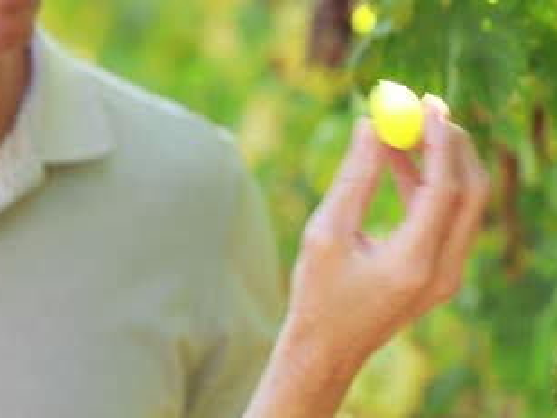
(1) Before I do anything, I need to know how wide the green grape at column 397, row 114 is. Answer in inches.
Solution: 0.7 inches
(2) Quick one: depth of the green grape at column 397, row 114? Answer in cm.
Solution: 90.4 centimetres
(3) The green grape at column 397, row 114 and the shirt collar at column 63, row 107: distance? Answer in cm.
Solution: 33.0 centimetres
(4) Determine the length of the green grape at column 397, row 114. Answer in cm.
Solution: 2.6 centimetres
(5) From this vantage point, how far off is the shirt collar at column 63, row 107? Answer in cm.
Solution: 119.1 centimetres
